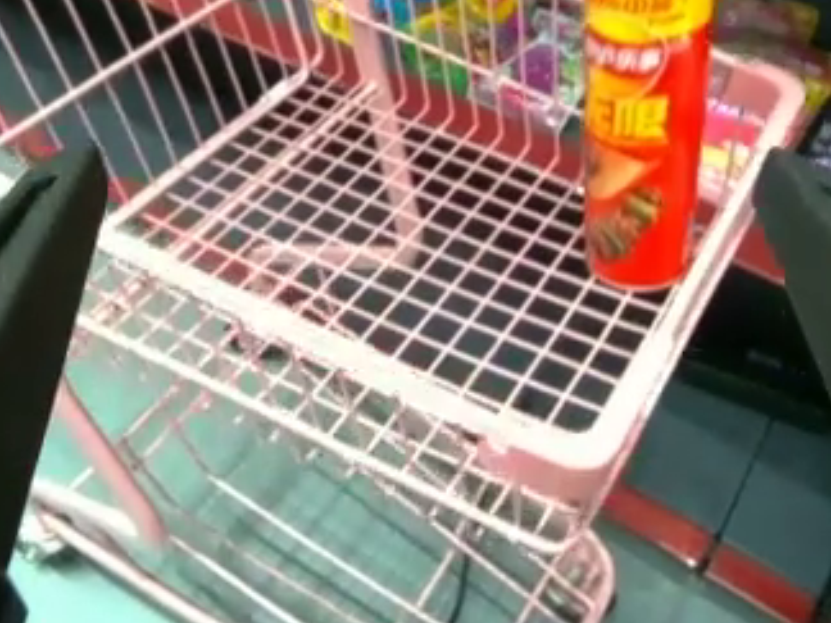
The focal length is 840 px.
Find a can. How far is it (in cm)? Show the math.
Location: (645, 108)
Endpoints: (585, 95), (703, 108)
Size in the image = sqrt((703 - 585)^2 + (108 - 95)^2) = 119 px
Actual size: about 6.0 cm
Depth = focal length * actual size / size in the image = 840 * 6.0 / 119 = 42.4 cm
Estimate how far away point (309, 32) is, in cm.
92.1
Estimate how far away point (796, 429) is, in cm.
98.5
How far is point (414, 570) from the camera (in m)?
0.96
